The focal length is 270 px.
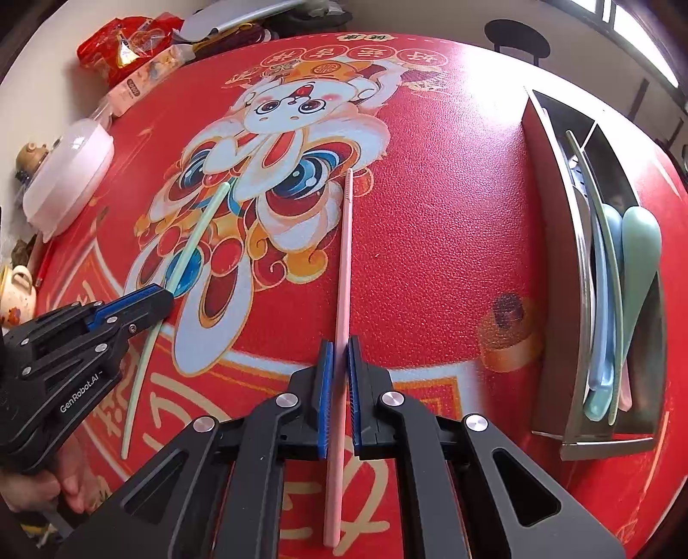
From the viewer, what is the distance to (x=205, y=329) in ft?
0.47

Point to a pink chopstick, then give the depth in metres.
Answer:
(344, 258), 0.146 metres

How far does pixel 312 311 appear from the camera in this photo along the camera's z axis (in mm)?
140

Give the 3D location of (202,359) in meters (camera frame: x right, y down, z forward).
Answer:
(-0.081, 0.043, 0.138)

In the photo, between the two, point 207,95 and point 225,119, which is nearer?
point 225,119

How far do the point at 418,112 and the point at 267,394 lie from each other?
24.7 cm

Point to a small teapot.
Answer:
(16,293)

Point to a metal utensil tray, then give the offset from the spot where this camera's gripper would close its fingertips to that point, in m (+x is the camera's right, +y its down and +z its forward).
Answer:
[555,258], offset (0.127, -0.053, -0.012)

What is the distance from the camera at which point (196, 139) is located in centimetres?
23.2

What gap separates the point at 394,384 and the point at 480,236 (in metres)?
0.10

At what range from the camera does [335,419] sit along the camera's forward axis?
112 millimetres

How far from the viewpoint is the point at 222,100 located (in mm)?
264

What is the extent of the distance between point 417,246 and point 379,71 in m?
0.25

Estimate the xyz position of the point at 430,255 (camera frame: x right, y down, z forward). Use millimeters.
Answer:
(51, -17, 142)

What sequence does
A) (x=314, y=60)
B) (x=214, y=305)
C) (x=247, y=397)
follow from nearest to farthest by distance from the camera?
(x=247, y=397) → (x=214, y=305) → (x=314, y=60)

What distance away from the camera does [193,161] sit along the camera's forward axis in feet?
0.70

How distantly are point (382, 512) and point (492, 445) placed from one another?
8.2 centimetres

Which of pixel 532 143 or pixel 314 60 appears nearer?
pixel 532 143

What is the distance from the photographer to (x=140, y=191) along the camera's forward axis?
216mm

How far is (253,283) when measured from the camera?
151 mm
